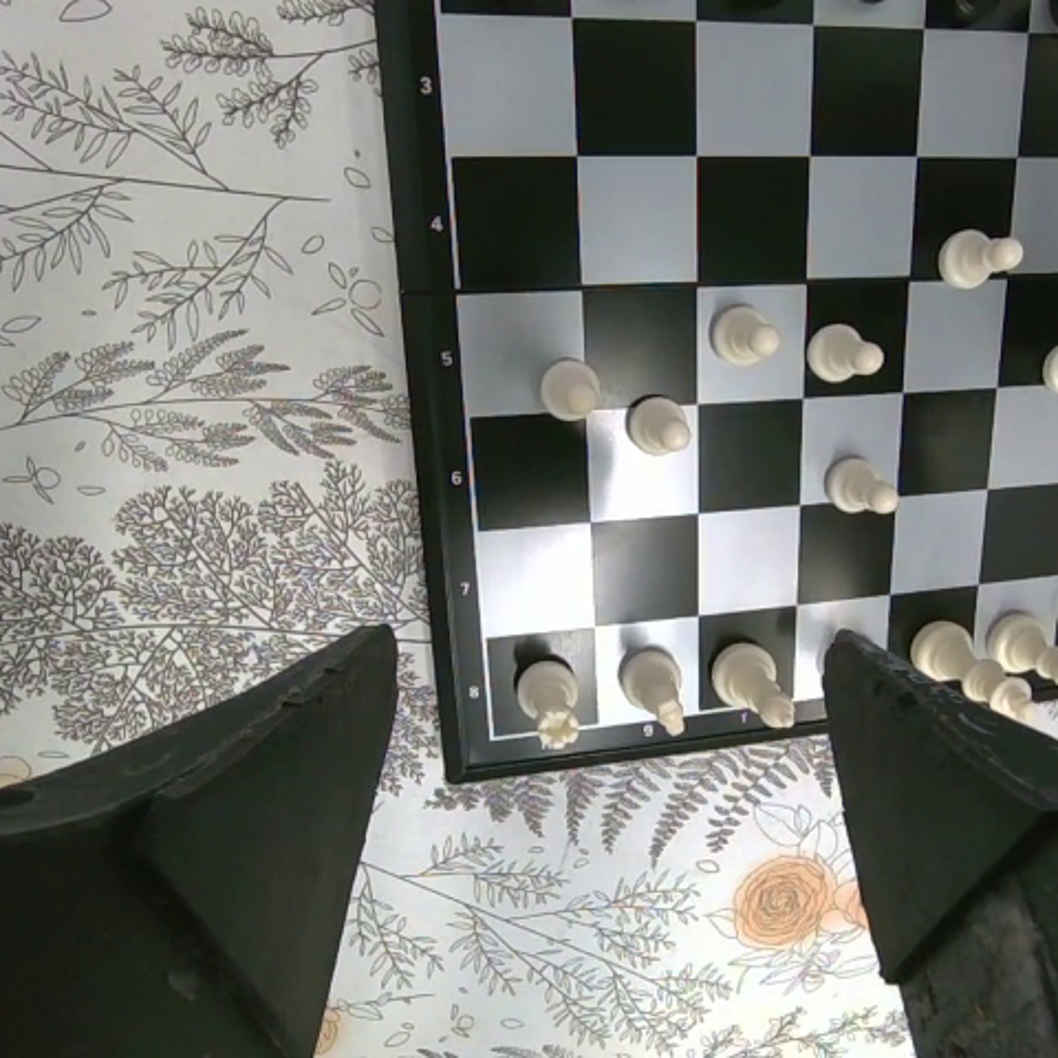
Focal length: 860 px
A point one quarter of the way from the cream-white rook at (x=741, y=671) toward the white pawn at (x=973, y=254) lies on which side of the cream-white rook, left or right?
=> Right.
If the cream-white rook were stacked directly on top of the white pawn, which way would the cream-white rook have to shift sideways in the image: right or left?
=> Right.
